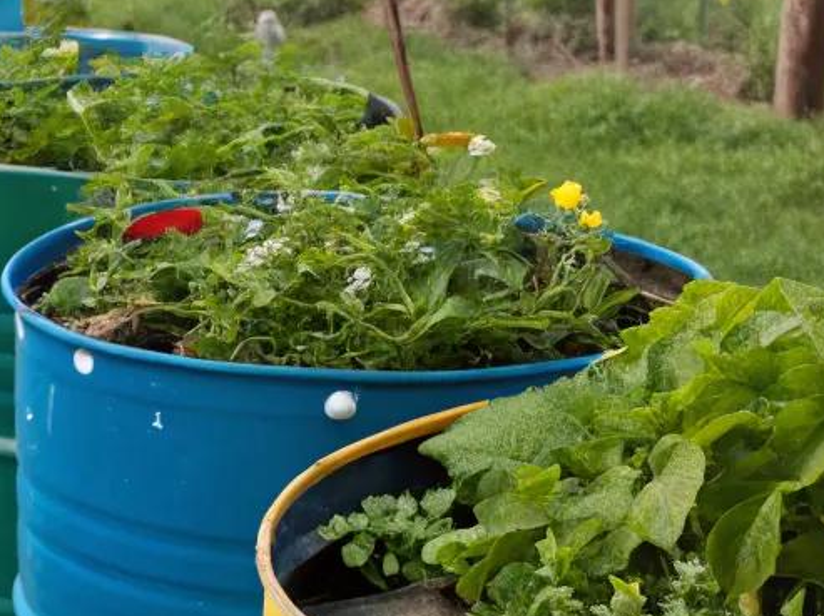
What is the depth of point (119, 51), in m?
5.133
